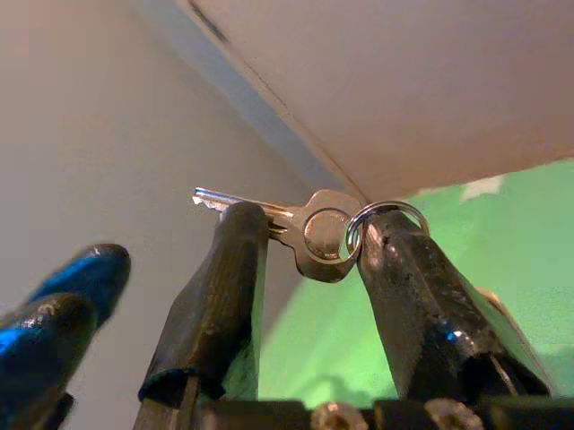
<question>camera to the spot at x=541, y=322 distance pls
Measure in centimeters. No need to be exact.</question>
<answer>approx. 29 centimeters</answer>
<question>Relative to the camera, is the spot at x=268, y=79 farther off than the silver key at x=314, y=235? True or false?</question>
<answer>true</answer>
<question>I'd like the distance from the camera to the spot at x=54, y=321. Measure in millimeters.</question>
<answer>approx. 114 millimeters</answer>
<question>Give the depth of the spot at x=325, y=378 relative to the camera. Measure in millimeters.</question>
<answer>approx. 409 millimeters</answer>
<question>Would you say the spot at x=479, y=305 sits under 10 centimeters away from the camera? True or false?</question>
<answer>true</answer>
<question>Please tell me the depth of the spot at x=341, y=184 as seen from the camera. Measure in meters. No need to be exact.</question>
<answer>approx. 1.04 meters</answer>
